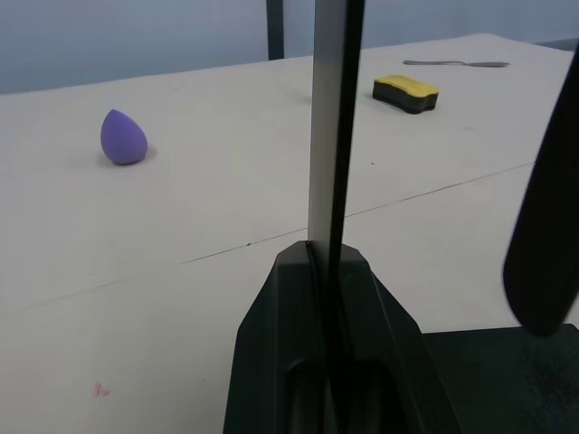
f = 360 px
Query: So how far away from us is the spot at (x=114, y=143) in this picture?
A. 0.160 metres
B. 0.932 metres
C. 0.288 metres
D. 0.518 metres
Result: C. 0.288 metres
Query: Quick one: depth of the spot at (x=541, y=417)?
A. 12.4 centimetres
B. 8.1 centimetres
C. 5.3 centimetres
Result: A. 12.4 centimetres
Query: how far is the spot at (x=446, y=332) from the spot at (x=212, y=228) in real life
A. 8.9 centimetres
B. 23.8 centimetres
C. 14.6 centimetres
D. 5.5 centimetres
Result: C. 14.6 centimetres
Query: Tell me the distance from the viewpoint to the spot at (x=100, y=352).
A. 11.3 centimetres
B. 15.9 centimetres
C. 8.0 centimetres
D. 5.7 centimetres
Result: B. 15.9 centimetres
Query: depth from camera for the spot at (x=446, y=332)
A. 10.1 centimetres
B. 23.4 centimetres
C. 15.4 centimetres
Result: C. 15.4 centimetres
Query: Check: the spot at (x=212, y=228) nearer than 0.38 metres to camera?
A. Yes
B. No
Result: A. Yes
